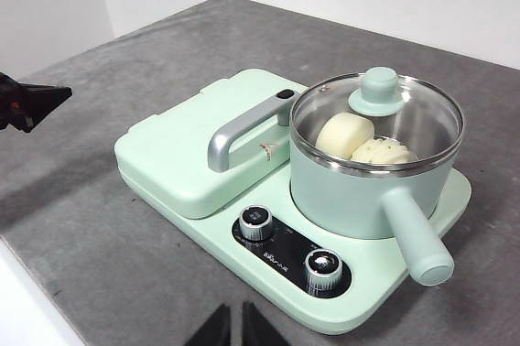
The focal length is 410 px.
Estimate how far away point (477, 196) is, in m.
0.503
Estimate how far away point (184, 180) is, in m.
0.439
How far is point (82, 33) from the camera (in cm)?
147.5
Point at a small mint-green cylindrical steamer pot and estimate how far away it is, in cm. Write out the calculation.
Location: (353, 199)
Edges: (368, 238), (381, 68)
Span in pixels = sqrt((381 - 368)^2 + (238 - 68)^2) = 170 px
Actual span ≈ 15.5 cm
Depth = focal length * actual span / span in pixels = 410 * 15.5 / 170 = 37.4 cm
